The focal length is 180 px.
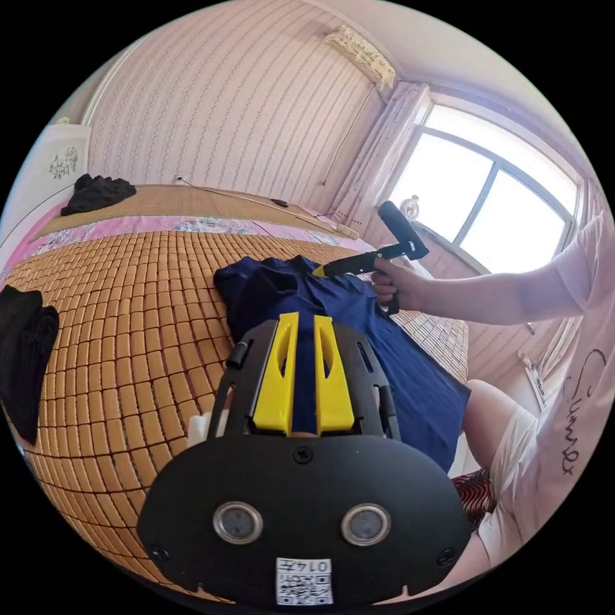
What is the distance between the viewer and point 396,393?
0.31 metres

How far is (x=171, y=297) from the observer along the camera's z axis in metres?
0.27

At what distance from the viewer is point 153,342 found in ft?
0.66

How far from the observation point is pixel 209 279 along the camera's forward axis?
13.83 inches

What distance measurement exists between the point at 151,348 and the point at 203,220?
65.2 cm

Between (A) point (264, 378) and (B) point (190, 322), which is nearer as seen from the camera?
(A) point (264, 378)

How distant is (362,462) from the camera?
43 millimetres

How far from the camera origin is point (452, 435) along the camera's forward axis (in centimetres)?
26.0

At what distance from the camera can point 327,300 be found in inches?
18.48

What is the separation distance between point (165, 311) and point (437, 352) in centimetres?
75.7

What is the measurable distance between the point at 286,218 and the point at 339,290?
84.5 cm

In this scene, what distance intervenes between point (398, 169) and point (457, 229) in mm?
1063

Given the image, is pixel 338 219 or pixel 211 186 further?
pixel 338 219

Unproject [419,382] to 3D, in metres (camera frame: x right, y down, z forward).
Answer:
(0.255, 0.159, 0.360)

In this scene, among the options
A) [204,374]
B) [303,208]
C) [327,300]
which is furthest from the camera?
[303,208]

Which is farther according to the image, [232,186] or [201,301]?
[232,186]

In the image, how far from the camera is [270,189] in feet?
5.24

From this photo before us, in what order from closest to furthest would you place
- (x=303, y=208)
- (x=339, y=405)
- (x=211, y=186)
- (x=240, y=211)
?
1. (x=339, y=405)
2. (x=240, y=211)
3. (x=211, y=186)
4. (x=303, y=208)

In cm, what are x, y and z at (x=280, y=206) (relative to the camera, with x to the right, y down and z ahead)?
(-25.1, -92.2, 138.4)

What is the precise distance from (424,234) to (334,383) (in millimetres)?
2116

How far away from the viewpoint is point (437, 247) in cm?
150.0

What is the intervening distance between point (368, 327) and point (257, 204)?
1.24 metres

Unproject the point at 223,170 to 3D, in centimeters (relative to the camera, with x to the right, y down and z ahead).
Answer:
(-78.1, -128.7, 120.6)
